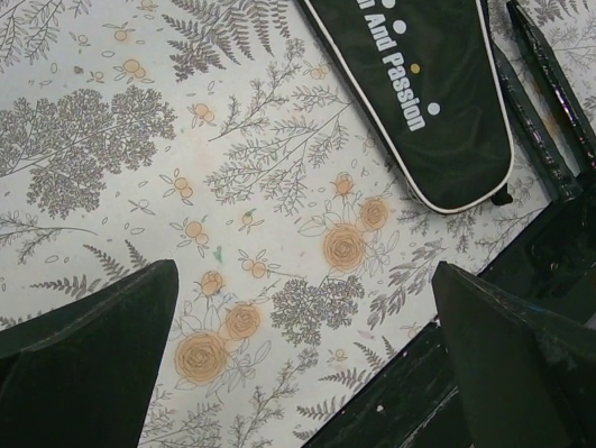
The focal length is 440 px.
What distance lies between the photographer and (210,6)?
355 millimetres

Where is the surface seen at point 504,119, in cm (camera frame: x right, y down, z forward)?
(19.2, -9.7, 40.1)

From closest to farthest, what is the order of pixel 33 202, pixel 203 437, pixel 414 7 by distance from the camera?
1. pixel 33 202
2. pixel 203 437
3. pixel 414 7

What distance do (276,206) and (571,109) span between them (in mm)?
329

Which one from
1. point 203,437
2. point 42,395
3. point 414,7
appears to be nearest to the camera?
point 42,395

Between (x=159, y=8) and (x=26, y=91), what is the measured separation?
0.382ft

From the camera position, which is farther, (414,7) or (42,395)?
(414,7)

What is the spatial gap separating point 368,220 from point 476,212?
120 millimetres

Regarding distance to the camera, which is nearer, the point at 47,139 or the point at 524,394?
the point at 524,394

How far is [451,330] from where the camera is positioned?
13.2 cm

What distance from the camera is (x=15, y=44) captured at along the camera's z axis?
0.311 metres

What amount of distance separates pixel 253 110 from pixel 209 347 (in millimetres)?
193

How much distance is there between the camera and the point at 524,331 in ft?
0.290

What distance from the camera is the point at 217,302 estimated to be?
1.141 feet

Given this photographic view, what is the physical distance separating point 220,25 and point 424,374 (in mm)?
355

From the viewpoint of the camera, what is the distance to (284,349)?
0.363 metres

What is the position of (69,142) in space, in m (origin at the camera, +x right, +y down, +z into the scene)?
(-0.165, -0.059, 0.319)

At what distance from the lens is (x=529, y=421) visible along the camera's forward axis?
8.7 cm

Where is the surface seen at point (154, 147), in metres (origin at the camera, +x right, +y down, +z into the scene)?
(-0.109, -0.058, 0.337)

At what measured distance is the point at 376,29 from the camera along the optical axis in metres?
0.381

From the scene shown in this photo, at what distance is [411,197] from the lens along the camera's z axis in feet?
1.335

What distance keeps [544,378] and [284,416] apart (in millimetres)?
313

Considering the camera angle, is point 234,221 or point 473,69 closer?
point 234,221
